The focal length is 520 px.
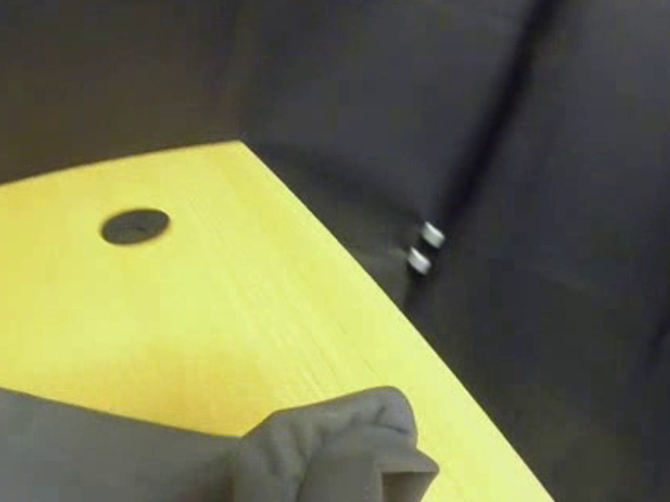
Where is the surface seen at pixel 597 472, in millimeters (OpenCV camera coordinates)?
(333, 284, 506)

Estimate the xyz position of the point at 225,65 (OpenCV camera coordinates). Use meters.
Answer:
(-0.096, -0.204, 0.447)

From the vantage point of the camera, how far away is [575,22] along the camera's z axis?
0.440 meters

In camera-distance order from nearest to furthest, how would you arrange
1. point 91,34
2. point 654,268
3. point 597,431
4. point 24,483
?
1. point 24,483
2. point 91,34
3. point 654,268
4. point 597,431

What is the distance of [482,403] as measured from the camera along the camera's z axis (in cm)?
62.5

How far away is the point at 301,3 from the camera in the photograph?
1.397 ft

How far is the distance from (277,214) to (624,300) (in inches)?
14.48

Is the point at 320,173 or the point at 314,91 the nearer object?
the point at 314,91

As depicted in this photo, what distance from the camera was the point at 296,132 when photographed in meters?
0.534

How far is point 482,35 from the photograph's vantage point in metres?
0.495

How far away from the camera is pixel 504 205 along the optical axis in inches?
22.03

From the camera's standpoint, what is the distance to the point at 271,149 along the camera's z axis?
1.779 ft

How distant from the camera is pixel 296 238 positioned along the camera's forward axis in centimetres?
40.1

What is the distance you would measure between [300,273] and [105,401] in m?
0.172

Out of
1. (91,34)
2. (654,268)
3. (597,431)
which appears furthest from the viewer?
(597,431)

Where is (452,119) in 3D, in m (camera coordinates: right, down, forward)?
(0.135, -0.177, 0.562)

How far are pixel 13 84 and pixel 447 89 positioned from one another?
1.407ft

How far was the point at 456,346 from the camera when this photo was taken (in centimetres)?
64.6

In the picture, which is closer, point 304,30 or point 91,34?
point 91,34

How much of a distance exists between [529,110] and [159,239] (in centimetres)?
40.7

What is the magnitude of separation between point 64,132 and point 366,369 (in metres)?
0.362

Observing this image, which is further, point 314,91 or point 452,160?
point 452,160

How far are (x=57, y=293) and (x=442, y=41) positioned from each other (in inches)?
17.95
